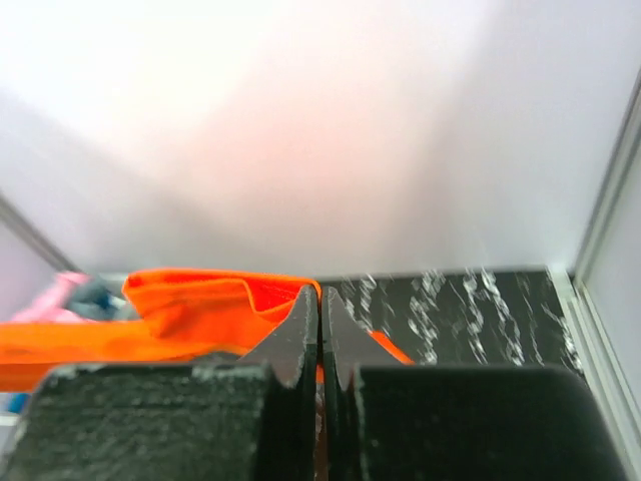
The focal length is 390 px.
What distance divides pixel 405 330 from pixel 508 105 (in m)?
0.448

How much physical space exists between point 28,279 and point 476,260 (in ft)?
3.334

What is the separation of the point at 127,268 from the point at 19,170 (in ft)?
1.035

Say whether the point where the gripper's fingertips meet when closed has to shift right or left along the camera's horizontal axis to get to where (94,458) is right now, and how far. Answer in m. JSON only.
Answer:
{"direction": "left", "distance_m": 0.016}

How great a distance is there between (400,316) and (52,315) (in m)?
0.719

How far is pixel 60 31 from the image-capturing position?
56.6 centimetres

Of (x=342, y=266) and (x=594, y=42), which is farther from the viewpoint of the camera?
(x=342, y=266)

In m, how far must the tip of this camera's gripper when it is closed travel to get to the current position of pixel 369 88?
0.503

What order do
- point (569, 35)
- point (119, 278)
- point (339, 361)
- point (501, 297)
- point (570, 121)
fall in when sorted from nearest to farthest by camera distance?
point (339, 361)
point (569, 35)
point (570, 121)
point (501, 297)
point (119, 278)

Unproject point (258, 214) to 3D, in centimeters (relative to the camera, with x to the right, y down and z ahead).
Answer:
(-13.3, -6.1, 79.9)

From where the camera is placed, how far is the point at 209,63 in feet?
1.896

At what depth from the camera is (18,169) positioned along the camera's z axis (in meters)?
0.778

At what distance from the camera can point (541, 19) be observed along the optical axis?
489 millimetres

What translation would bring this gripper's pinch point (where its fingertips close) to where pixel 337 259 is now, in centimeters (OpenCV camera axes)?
(3.0, 1.2, 72.7)

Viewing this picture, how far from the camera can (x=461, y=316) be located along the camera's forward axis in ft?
2.561

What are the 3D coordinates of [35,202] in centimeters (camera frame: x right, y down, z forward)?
(-62.9, -9.1, 84.4)

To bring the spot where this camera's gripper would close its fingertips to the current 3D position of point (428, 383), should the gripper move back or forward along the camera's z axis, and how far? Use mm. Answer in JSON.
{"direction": "back", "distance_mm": 116}

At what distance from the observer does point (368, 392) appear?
33mm

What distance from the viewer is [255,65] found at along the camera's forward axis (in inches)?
22.56

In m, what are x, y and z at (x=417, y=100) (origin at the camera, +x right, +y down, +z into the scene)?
(0.139, -0.216, 0.585)

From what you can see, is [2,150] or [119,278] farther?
[119,278]

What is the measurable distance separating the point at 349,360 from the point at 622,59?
63.9 centimetres

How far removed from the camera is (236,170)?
71.9 centimetres

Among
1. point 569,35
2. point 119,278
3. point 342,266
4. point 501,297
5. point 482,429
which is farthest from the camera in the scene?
point 119,278

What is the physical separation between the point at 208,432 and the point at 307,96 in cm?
61.9

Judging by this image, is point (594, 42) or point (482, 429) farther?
point (594, 42)

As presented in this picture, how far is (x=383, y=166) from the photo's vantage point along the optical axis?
0.680 metres
